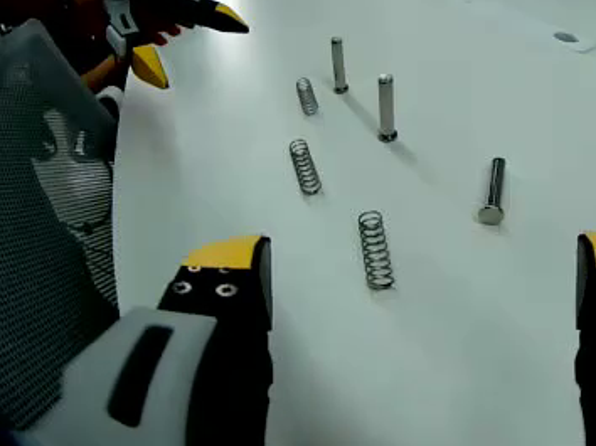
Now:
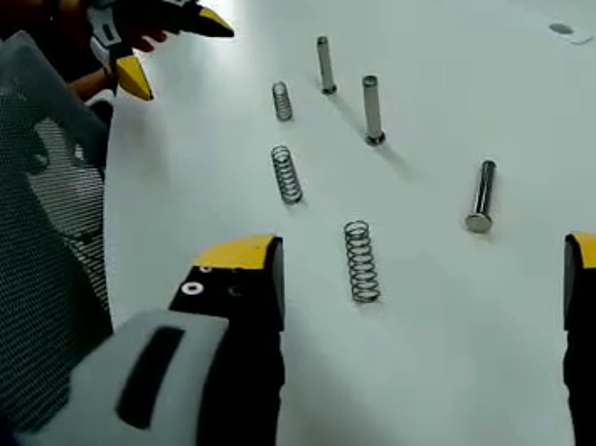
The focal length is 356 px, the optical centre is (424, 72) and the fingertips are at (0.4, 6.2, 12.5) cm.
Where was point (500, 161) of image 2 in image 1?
[509, 158]
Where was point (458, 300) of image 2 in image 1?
[470, 290]
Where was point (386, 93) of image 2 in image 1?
[398, 93]
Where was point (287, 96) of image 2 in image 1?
[311, 92]
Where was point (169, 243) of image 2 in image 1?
[176, 234]
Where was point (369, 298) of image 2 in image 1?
[383, 285]
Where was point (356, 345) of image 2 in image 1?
[365, 335]
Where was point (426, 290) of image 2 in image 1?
[439, 279]
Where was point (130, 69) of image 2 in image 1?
[146, 57]
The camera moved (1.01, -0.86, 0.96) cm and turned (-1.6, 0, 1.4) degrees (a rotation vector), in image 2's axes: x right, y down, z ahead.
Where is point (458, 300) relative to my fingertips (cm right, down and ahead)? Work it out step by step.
In image 1: (470, 290)
Lens distortion: too large to triangulate
Estimated depth ≈ 16.5 cm
Right of the camera ≈ 1.9 cm
Down from the camera ≈ 12.5 cm
Offset = (right, down, depth) − fingertips = (1.9, 12.5, 16.5) − (0.4, 6.2, 12.5) = (1.5, 6.3, 4.0) cm
Between the fingers? no
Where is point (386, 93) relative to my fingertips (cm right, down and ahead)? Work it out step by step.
In image 1: (398, 93)
Lens distortion: too large to triangulate
Estimated depth ≈ 35.2 cm
Right of the camera = (x − centre x) × depth / focal length = (386 − 424) × 35.2 / 356 = -3.8 cm
Down from the camera = (y − centre y) × depth / focal length = (93 − 72) × 35.2 / 356 = 2.1 cm
Offset = (right, down, depth) − fingertips = (-3.8, 2.1, 35.2) − (0.4, 6.2, 12.5) = (-4.2, -4.1, 22.7) cm
Between the fingers? no
